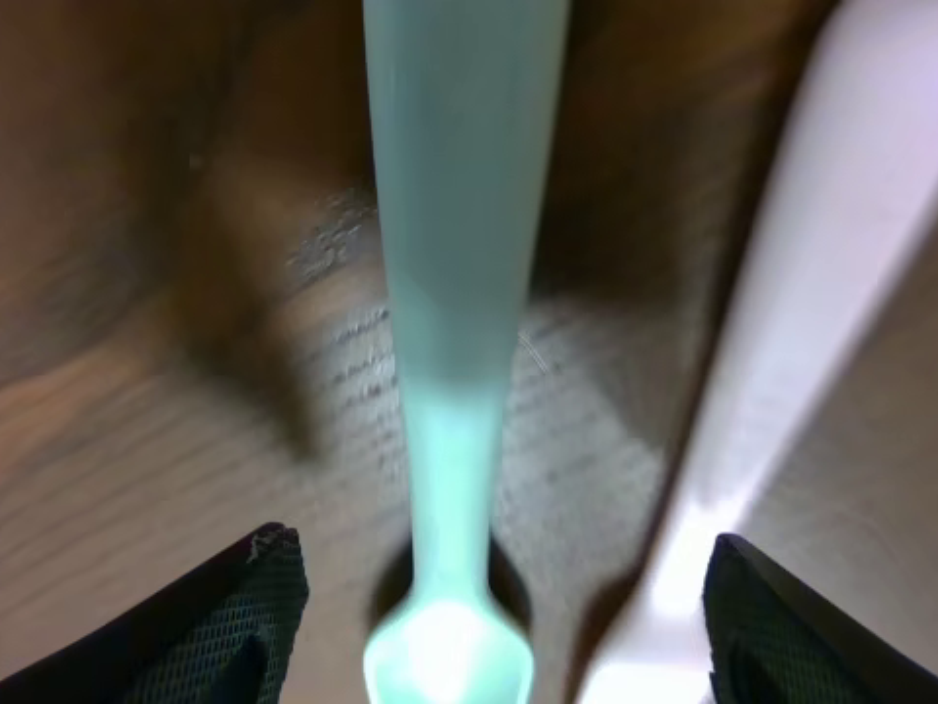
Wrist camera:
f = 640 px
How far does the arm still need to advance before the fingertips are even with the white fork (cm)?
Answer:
0.9 cm forward.
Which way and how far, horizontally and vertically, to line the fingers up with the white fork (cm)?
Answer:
I'd say 4.9 cm right and 7.2 cm up.
